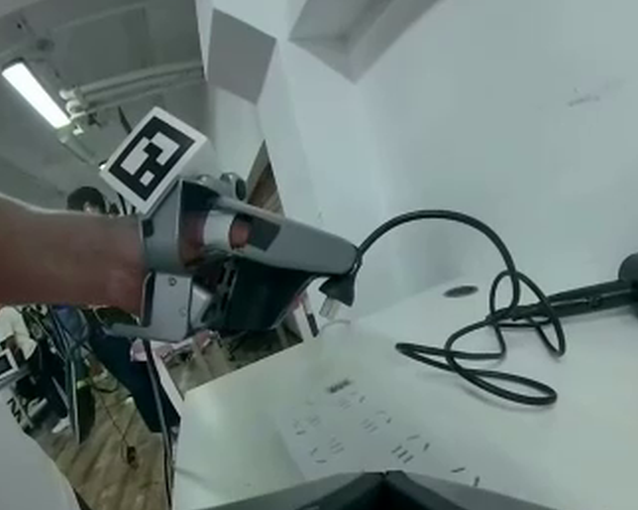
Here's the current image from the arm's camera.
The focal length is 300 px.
how far away is the plug @ <333, 292> from the camera in this shot
[millimeters]
Answer:
The plug @ <333, 292> sits about 219 mm away.
how far away is the strip @ <353, 419> from the camera in this shot
[millimeters]
Answer:
The strip @ <353, 419> sits about 213 mm away.
how far away is pixel <417, 131> from the camera in this shot
[millimeters]
Answer:
Pixel <417, 131> sits about 683 mm away.
how far away is pixel <143, 223> from the camera in this shot
[millimeters]
Answer:
Pixel <143, 223> sits about 192 mm away.
how far away is pixel <329, 145> from the camera in this shot
[millimeters]
Answer:
Pixel <329, 145> sits about 866 mm away.
how far away is pixel <117, 239> from the camera in this shot
[millimeters]
Answer:
Pixel <117, 239> sits about 201 mm away.
